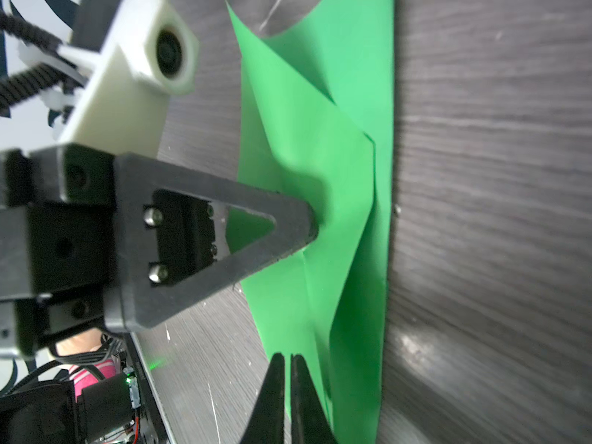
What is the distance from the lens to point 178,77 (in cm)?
12.3

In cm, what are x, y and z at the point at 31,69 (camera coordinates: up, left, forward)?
(6.5, 12.0, 10.9)

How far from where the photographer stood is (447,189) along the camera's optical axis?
2.95 inches

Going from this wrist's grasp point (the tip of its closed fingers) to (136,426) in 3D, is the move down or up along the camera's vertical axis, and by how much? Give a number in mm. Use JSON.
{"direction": "down", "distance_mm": 206}

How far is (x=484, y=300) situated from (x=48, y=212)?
0.136 metres

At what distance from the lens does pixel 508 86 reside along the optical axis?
0.211ft

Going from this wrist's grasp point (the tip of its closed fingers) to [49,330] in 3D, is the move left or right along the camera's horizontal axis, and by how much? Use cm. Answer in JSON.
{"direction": "left", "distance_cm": 8.3}

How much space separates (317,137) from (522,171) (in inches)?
2.48

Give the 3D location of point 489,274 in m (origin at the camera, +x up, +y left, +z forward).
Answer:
(-0.014, -0.053, 0.070)

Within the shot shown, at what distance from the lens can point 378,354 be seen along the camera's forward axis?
0.094 meters

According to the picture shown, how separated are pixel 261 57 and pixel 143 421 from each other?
0.427 meters

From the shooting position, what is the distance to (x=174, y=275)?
10.7 centimetres

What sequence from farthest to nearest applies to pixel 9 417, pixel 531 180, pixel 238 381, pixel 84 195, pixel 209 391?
1. pixel 9 417
2. pixel 209 391
3. pixel 238 381
4. pixel 84 195
5. pixel 531 180

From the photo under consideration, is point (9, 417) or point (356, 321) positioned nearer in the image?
point (356, 321)

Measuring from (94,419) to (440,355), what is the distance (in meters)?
0.422

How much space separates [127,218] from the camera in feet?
0.307

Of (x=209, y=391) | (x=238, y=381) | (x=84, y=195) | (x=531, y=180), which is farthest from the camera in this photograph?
(x=209, y=391)

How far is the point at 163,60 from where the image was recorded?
0.115 m

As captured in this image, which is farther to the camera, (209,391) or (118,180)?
(209,391)

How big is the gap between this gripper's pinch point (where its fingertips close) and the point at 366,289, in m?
0.041

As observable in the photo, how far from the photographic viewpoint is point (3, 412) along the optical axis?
25.3 cm

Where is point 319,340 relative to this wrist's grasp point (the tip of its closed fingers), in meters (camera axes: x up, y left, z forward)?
(0.001, -0.014, 0.018)

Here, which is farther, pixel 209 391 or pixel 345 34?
pixel 209 391

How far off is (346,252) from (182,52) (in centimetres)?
11.9

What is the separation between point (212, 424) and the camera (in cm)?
19.9

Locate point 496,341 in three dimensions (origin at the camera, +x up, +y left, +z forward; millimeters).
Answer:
(-31, -55, 70)

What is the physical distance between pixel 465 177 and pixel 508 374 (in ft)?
0.169
